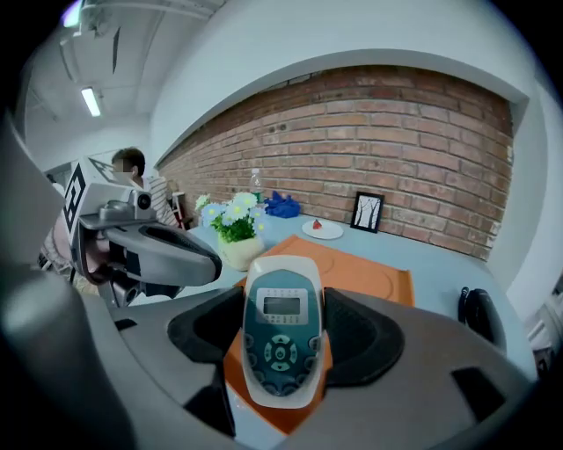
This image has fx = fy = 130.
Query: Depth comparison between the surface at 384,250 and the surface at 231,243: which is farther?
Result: The surface at 384,250
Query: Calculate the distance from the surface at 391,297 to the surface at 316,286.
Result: 15.6 cm
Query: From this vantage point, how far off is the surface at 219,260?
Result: 10.9 cm
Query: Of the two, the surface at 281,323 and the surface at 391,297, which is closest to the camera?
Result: The surface at 281,323
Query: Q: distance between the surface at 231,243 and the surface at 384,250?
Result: 45.3 cm
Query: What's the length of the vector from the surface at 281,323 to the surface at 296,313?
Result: 1.2 cm
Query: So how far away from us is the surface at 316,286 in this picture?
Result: 8.7 cm
